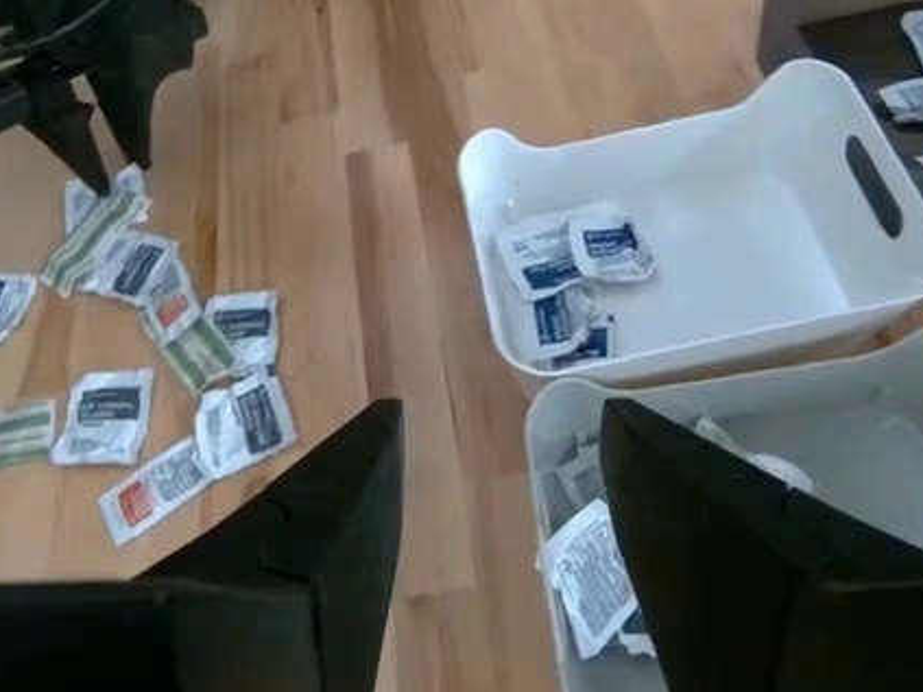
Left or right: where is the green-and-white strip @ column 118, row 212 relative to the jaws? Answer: left
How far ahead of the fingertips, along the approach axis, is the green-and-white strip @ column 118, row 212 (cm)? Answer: about 36.8 centimeters
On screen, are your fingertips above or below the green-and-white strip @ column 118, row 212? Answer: below
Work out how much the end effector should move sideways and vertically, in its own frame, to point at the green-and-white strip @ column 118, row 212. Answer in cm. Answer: 23.1 centimeters left; 5.4 centimeters down
